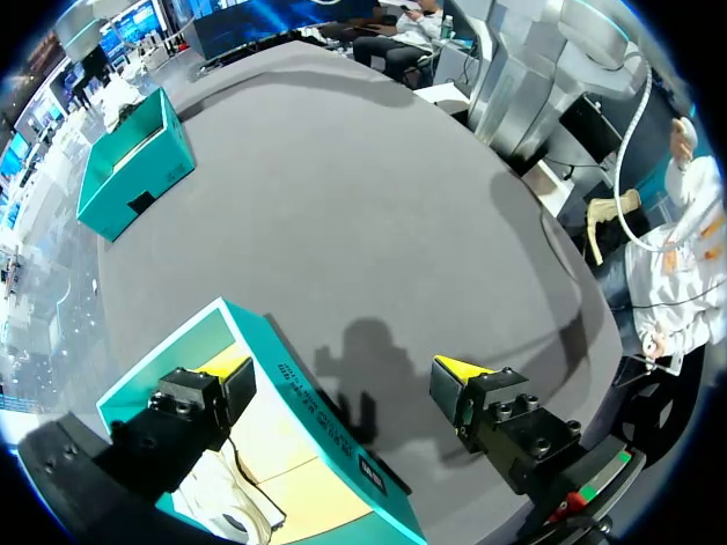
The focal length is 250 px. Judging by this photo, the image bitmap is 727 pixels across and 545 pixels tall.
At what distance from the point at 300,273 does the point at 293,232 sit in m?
0.075

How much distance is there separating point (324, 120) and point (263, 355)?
0.507 metres

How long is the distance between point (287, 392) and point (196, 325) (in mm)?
117

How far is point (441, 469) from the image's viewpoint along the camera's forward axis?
282 millimetres

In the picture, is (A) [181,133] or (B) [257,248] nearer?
(B) [257,248]

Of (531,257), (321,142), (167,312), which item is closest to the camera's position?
(167,312)

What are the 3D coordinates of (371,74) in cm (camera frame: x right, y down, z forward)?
(3.0, -61.0, 57.4)

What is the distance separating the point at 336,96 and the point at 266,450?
774mm

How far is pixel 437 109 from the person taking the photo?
52.7 cm

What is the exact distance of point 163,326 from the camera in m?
0.321

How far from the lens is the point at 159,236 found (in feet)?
1.222

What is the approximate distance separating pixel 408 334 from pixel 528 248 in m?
0.307

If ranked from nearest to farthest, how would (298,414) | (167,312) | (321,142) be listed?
(298,414) → (167,312) → (321,142)

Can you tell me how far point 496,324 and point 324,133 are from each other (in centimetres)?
50.6

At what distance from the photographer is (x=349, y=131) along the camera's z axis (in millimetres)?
474

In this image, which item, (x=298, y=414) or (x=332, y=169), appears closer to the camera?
(x=298, y=414)

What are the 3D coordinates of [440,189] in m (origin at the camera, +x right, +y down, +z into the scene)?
(0.149, -0.160, 0.436)

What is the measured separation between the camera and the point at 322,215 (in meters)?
0.403

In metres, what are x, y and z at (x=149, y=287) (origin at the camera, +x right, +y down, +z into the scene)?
(-0.411, 0.029, 0.339)

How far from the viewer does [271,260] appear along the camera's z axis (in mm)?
372

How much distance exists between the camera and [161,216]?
1.270ft

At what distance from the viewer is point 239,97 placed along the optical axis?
1.712ft

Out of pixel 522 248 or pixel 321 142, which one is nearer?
pixel 522 248
